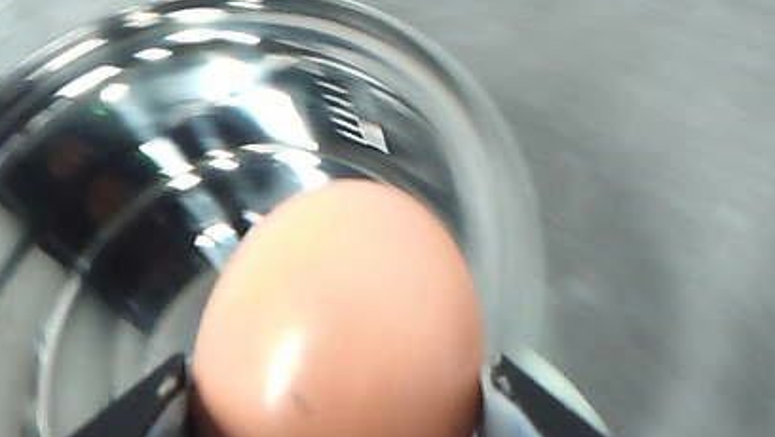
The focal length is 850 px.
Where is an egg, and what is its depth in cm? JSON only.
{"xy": [335, 375], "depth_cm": 10.6}
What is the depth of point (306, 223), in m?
0.123
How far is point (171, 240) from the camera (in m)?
0.394
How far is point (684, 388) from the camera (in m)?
0.356
